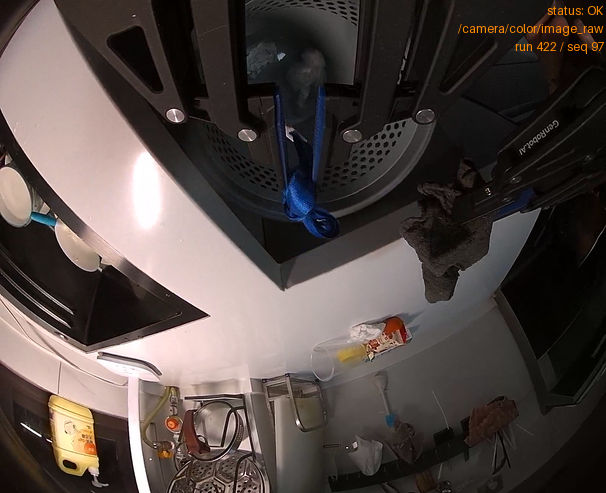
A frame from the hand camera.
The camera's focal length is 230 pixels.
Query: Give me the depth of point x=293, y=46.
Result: 301 mm, roughly.
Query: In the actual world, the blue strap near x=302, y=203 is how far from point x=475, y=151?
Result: Roughly 298 mm in a straight line.
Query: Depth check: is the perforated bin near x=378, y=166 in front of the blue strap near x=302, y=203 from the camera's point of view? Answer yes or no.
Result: no
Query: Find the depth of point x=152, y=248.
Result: Around 162 mm.
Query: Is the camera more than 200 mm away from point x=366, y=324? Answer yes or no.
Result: yes
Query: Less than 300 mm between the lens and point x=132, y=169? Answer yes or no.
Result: yes
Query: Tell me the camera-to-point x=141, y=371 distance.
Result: The depth is 337 mm.
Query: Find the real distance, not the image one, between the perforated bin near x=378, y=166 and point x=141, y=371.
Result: They're about 576 mm apart.
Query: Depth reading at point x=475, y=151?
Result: Looks like 246 mm.
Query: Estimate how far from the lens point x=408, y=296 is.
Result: Estimated at 330 mm.
